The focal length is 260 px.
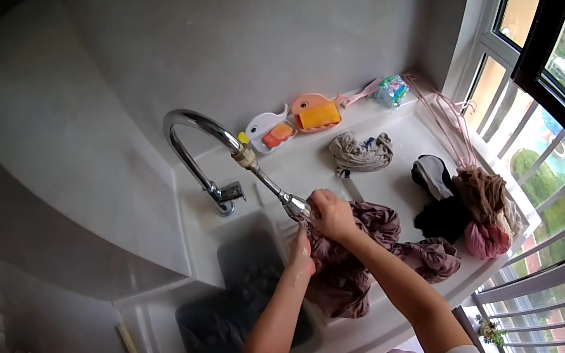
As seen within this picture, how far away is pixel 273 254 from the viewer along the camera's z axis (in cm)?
69.0

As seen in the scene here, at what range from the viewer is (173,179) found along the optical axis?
701 millimetres

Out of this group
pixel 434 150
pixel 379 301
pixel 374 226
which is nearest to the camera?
pixel 379 301

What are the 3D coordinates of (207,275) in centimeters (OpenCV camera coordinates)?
(-20.2, 25.9, 61.6)

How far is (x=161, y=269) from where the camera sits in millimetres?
676

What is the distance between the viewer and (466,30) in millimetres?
499

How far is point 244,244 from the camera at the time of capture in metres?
0.70

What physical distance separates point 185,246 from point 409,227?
0.56 metres

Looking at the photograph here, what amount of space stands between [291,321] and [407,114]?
70.3 centimetres

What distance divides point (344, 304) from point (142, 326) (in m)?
0.56

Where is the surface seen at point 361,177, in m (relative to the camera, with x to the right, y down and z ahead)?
(0.211, 0.002, 0.663)

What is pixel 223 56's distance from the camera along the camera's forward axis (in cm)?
58.3

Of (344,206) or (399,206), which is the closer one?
(344,206)

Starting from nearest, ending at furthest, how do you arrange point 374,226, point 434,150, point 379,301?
point 379,301 → point 374,226 → point 434,150

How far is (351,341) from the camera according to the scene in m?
0.45

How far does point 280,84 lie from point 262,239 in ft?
1.43

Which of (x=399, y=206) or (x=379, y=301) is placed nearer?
(x=379, y=301)

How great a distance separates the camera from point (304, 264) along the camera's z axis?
19.97 inches

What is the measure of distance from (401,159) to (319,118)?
0.26 m

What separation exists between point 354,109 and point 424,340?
2.050 ft

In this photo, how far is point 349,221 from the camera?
0.50 meters

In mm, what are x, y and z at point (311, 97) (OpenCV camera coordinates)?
(79, -224, 690)

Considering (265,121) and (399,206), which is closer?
(399,206)
